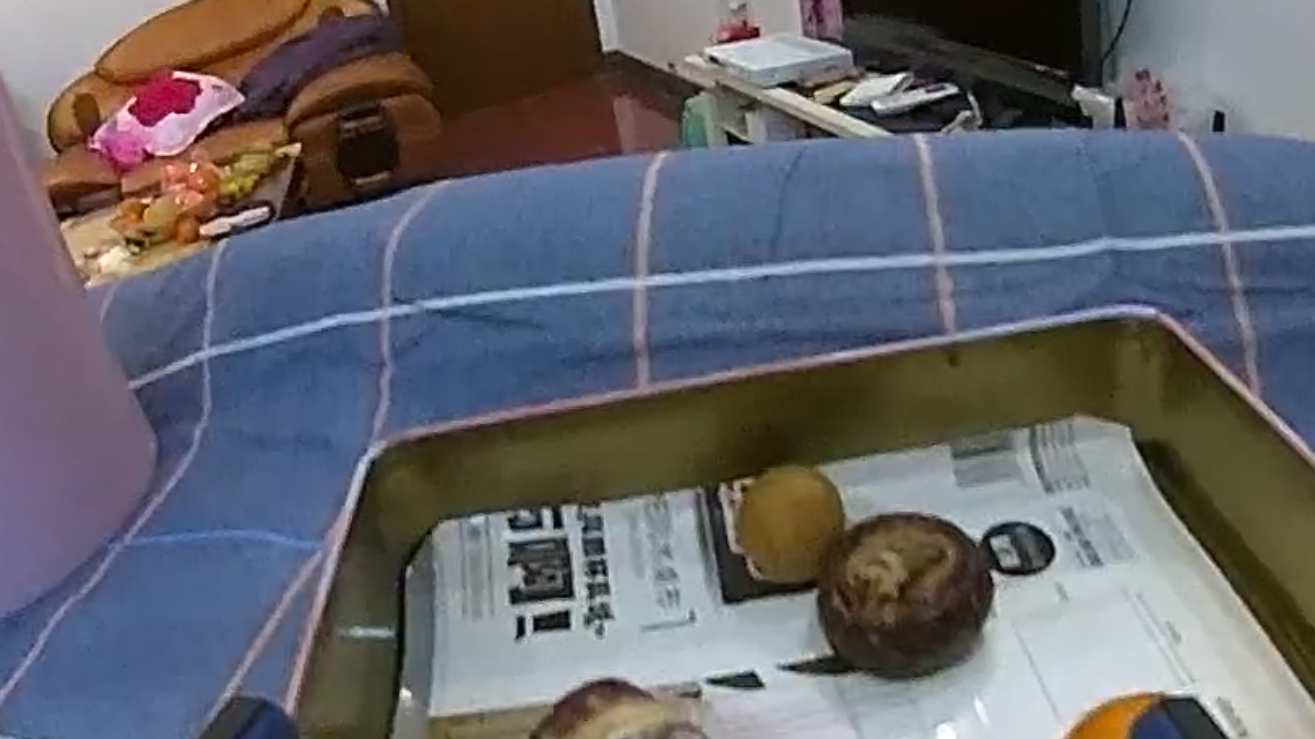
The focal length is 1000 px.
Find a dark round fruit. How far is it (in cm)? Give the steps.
Location: (905, 593)
Opposite edges: (815, 596), (994, 596)
Apparent size = 994 − 815 = 179 px
True size ≈ 3.8 cm
Depth = focal length × true size ÷ apparent size = 1000 × 3.8 ÷ 179 = 21.2 cm
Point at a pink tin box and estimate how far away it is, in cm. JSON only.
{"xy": [1294, 465], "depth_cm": 17.7}
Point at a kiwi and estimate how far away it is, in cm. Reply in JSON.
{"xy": [791, 520], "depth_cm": 22.3}
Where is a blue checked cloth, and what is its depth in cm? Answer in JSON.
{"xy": [901, 241], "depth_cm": 28.9}
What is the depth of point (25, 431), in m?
0.27
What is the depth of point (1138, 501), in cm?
23.8
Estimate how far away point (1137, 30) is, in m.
1.42
